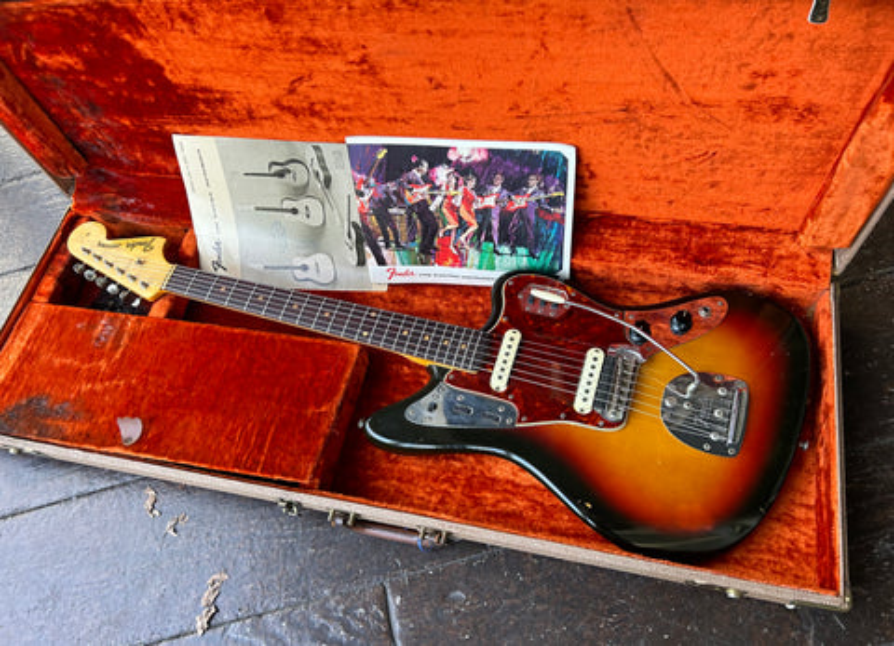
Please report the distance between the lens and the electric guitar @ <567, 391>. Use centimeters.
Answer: 106.2
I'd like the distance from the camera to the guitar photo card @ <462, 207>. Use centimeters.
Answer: 113.0
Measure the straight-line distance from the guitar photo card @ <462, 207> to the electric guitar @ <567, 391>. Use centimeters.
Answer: 28.4
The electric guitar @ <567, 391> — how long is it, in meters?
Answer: 0.943
